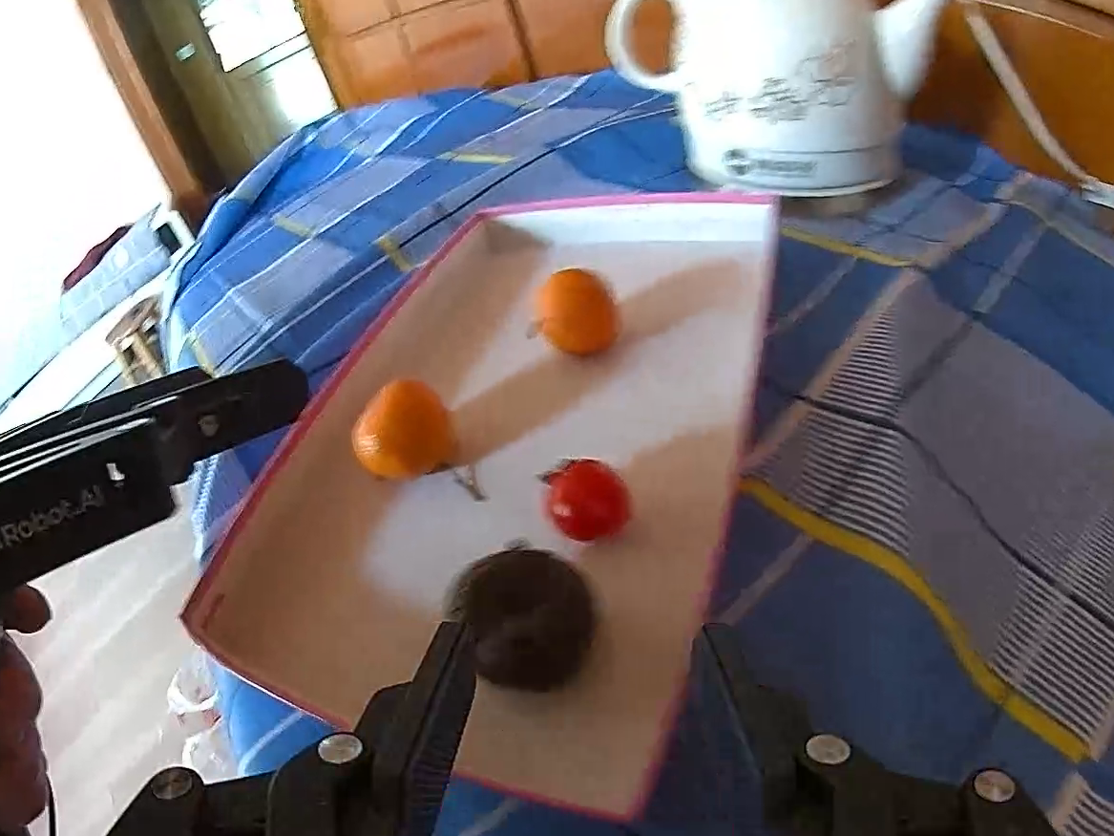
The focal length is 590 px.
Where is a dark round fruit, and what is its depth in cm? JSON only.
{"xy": [533, 619], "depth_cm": 16.2}
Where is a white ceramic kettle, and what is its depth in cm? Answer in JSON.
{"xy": [787, 72], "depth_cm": 25.2}
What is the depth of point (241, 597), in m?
0.214
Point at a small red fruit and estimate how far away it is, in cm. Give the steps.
Pixel: (590, 501)
Edge pixels: (542, 501), (631, 501)
Size in pixels = 631 − 542 = 89 px
Physical size ≈ 2.9 cm
Distance = focal length × physical size ÷ size in pixels = 590 × 2.9 ÷ 89 = 19.2 cm
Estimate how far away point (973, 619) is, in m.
0.153
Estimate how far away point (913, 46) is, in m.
0.231
